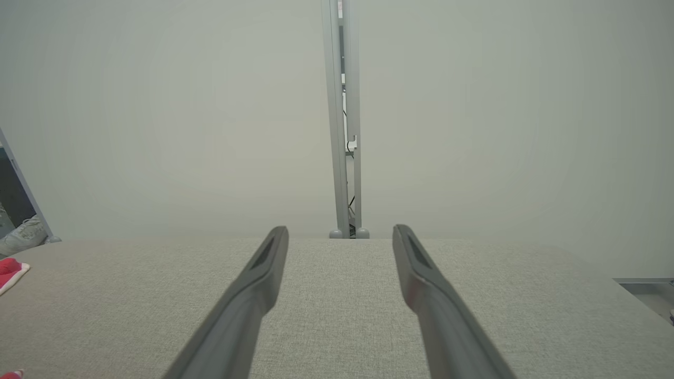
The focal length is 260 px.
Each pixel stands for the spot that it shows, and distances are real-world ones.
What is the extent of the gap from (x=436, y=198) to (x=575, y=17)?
45.9 centimetres

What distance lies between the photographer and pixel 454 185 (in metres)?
0.657

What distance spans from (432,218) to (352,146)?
0.287 meters

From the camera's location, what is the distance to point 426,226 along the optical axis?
710 millimetres

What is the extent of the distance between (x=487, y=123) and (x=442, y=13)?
0.253 m

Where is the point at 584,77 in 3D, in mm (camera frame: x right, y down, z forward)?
(533, -286, 533)

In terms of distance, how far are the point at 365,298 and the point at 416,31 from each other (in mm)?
552

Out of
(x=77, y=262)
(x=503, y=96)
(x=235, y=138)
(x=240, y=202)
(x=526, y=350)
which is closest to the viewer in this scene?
(x=526, y=350)

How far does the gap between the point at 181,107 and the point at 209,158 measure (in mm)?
135

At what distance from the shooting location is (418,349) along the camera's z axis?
0.224 m

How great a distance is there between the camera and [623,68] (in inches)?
20.39

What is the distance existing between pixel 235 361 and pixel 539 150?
0.760 metres

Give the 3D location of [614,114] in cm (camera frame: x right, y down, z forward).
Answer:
(62.4, -21.5, 55.4)

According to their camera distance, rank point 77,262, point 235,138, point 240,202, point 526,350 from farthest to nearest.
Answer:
point 240,202
point 235,138
point 77,262
point 526,350

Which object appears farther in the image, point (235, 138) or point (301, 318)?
point (235, 138)

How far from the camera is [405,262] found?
88 millimetres

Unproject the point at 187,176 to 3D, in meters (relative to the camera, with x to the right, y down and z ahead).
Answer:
(-0.407, -0.093, 0.705)

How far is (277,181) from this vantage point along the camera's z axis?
694 millimetres

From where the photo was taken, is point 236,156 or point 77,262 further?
point 236,156

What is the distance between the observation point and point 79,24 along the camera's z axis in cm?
57.1

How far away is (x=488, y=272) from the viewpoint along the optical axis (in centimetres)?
32.8

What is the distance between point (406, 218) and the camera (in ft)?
2.313

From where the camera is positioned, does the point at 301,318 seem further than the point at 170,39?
No
